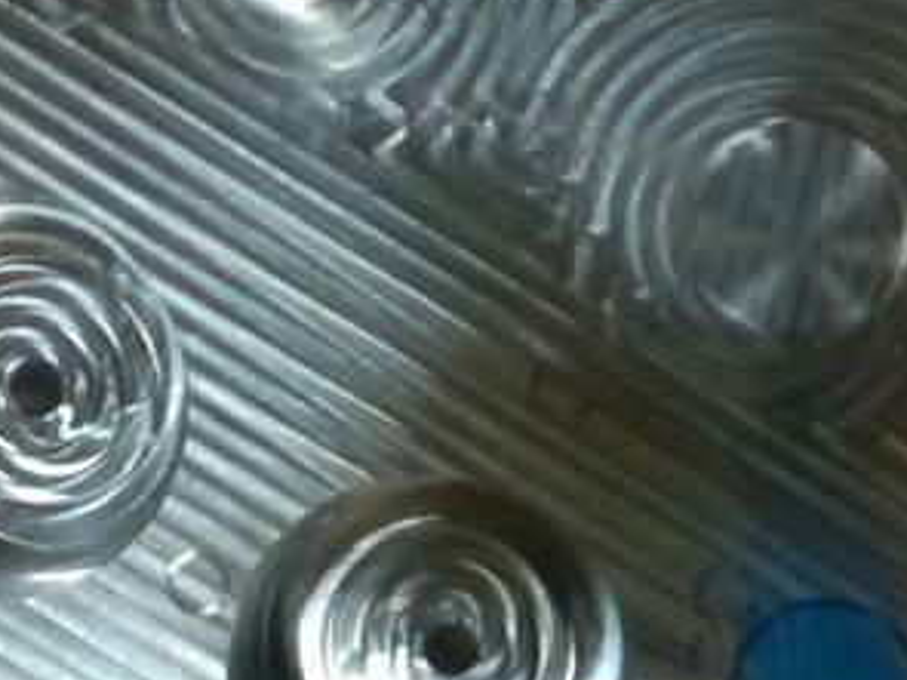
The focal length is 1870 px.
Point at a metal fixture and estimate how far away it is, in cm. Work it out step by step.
Position in the image: (428, 641)
Opposite edges: (232, 675), (625, 675)
Size in the image = 625 - 232 = 393 px
Physical size: about 3.9 cm
Depth = focal length * physical size / size in the image = 1870 * 3.9 / 393 = 18.6 cm
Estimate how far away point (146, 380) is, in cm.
18.3
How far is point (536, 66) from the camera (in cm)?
17.7
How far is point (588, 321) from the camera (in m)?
0.180
